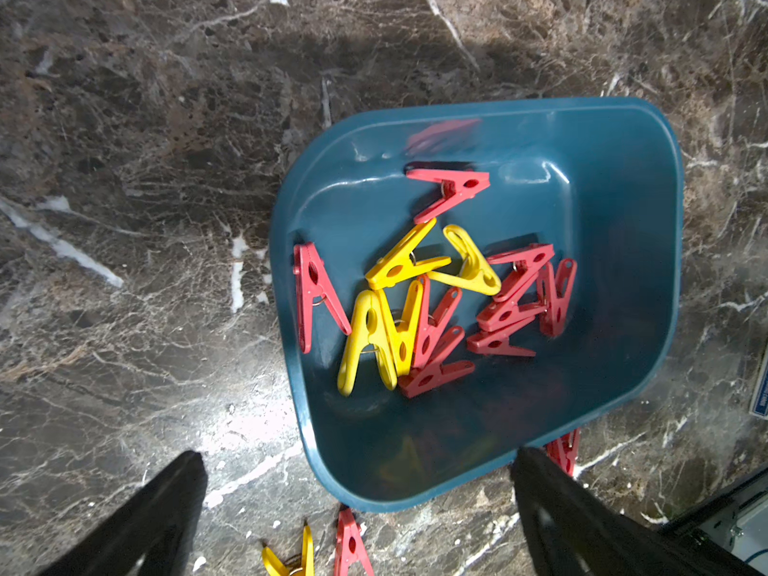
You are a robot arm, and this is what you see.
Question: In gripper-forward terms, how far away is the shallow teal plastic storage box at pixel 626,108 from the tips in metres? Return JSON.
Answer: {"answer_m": 0.129}

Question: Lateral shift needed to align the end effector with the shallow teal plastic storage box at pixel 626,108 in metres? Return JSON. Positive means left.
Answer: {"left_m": -0.145}

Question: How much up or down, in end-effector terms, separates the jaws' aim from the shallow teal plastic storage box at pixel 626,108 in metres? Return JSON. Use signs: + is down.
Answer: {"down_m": -0.087}

